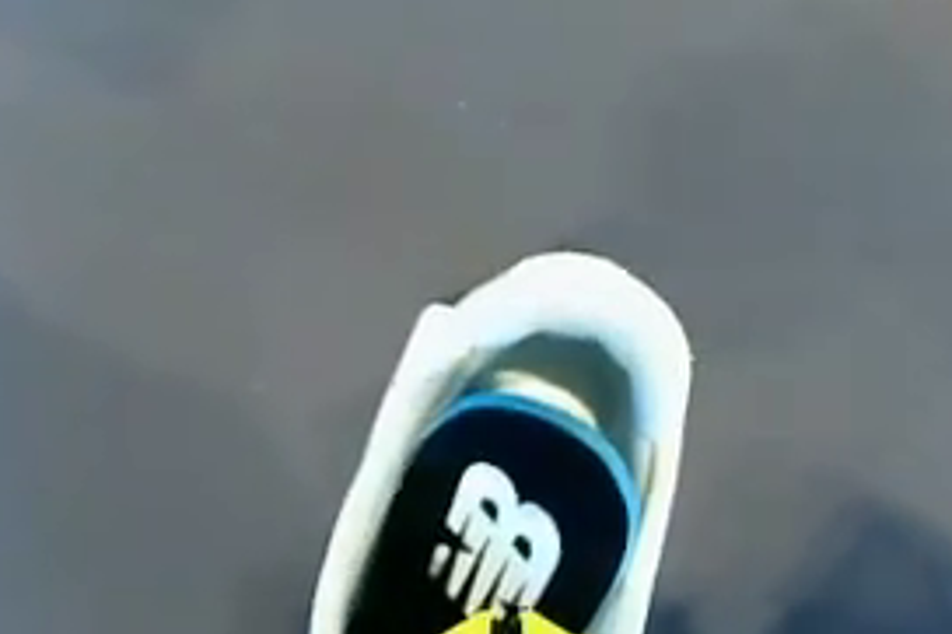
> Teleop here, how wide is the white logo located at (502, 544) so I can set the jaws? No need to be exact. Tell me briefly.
1 in or so.
